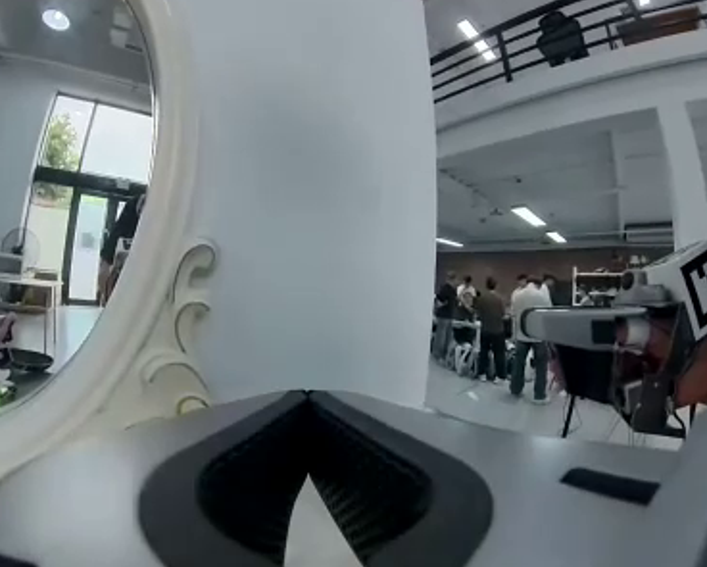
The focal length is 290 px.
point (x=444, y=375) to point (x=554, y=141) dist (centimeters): 353.9
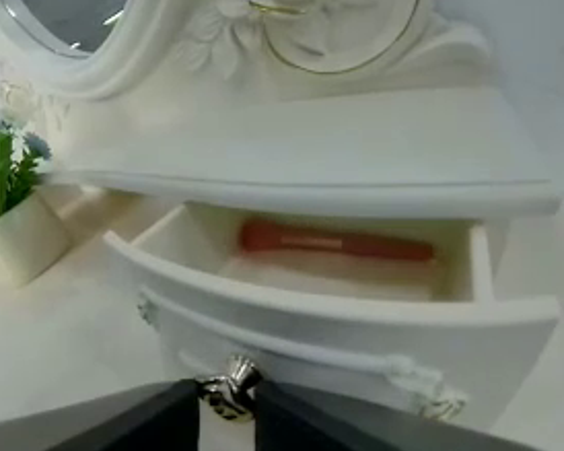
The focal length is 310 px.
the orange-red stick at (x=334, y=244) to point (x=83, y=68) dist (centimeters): 34.3
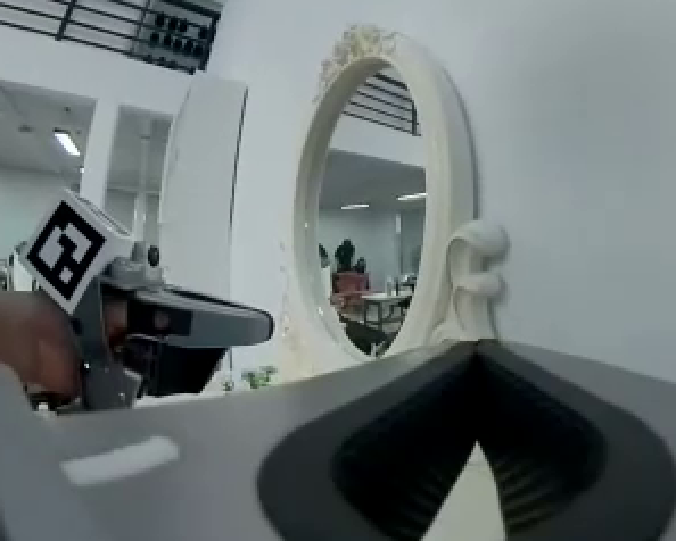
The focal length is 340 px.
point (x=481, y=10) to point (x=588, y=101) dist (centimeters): 25.2
